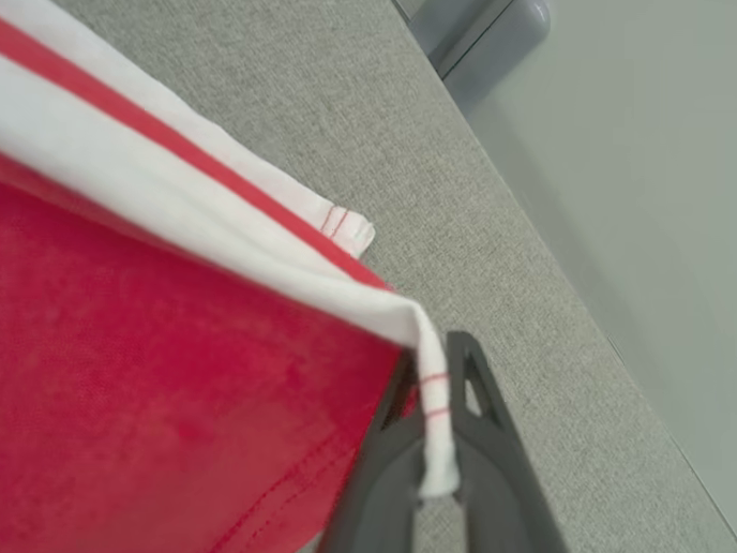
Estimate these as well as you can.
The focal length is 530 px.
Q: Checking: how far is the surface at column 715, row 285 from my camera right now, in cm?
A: It's 46.1 centimeters away.
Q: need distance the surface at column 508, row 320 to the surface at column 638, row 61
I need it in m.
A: I get 0.301 meters.
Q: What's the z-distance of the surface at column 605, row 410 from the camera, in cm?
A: 24.6 centimeters.
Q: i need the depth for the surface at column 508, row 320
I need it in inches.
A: Approximately 9.0 inches.
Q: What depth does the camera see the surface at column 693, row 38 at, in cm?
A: 36.9 centimeters, roughly.
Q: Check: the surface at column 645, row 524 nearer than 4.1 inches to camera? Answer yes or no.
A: no
